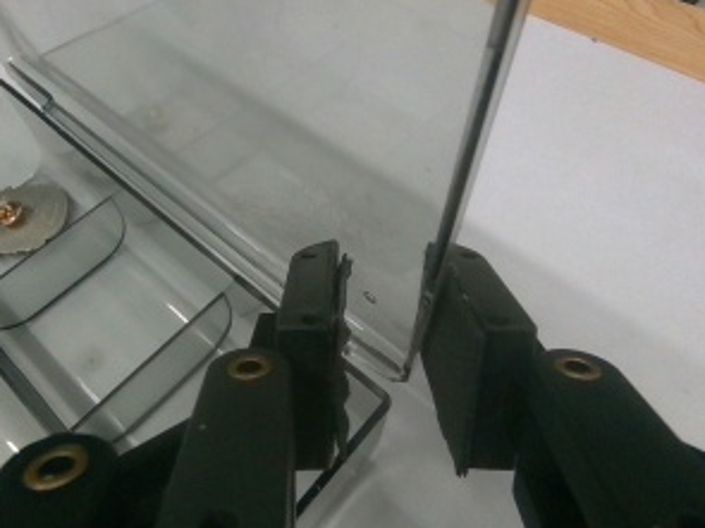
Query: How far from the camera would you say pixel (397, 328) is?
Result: Looks like 11.5 centimetres.
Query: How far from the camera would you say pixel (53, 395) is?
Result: Looks like 16.4 centimetres.
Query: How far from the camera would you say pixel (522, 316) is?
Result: Looks like 7.9 centimetres.
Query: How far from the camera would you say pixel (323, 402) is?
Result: Looks like 7.9 centimetres.
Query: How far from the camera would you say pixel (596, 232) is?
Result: Looks like 20.0 centimetres.
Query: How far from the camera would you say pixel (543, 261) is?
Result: Looks like 19.3 centimetres.
